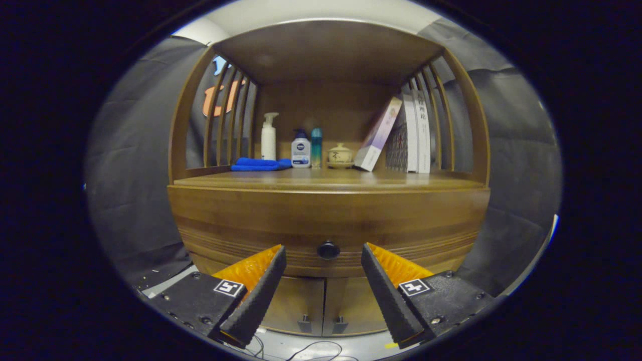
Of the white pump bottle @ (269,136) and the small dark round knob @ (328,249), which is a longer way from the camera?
the white pump bottle
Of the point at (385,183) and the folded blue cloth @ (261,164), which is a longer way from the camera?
the folded blue cloth @ (261,164)
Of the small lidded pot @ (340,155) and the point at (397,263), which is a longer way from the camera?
the small lidded pot @ (340,155)
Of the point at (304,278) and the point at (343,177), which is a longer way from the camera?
the point at (343,177)
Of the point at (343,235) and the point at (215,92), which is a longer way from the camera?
the point at (215,92)
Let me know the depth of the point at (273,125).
46 centimetres
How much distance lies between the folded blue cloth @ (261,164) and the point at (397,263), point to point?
39 centimetres
